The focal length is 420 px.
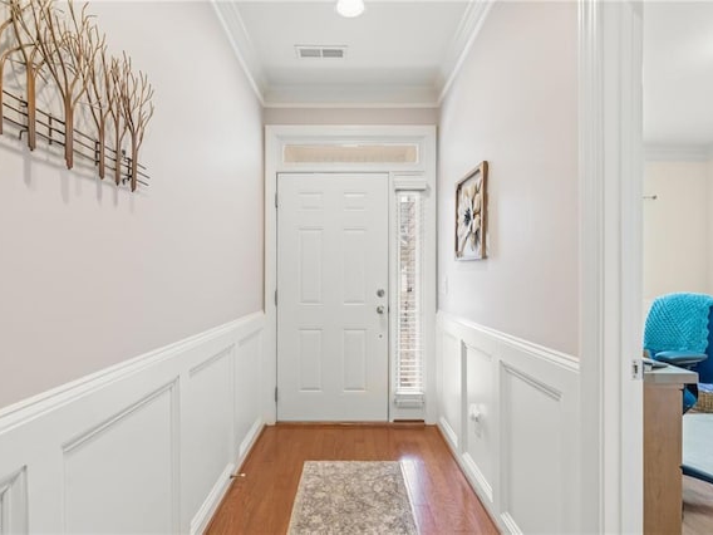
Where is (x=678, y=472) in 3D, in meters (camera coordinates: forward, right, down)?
(1.59, 1.21, 0.77)

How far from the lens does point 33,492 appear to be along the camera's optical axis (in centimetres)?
85

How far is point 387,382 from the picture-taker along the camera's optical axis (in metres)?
3.33

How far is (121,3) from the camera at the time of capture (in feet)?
4.05

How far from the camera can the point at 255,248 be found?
119 inches

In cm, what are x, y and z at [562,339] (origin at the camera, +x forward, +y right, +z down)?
(140, 68, 24)

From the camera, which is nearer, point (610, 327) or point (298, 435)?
point (610, 327)

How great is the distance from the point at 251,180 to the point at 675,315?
8.94 feet

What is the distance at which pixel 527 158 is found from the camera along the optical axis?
5.48 feet

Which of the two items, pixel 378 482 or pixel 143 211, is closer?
pixel 143 211

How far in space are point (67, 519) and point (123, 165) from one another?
95 cm

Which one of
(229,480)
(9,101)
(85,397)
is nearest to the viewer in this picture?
(9,101)

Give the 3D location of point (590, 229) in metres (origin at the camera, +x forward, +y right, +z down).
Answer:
(1.23, 0.68, -0.11)

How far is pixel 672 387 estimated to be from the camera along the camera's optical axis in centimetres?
158

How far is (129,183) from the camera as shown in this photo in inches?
50.7

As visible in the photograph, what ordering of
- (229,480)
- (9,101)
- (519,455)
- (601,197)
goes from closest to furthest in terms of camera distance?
(9,101)
(601,197)
(519,455)
(229,480)

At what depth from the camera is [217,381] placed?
81.5 inches

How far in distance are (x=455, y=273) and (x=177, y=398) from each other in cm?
186

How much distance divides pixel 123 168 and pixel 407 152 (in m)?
2.55

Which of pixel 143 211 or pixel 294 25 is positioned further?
pixel 294 25

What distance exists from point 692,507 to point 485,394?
114 cm

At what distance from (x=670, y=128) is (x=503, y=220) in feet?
12.1

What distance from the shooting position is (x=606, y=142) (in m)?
1.20
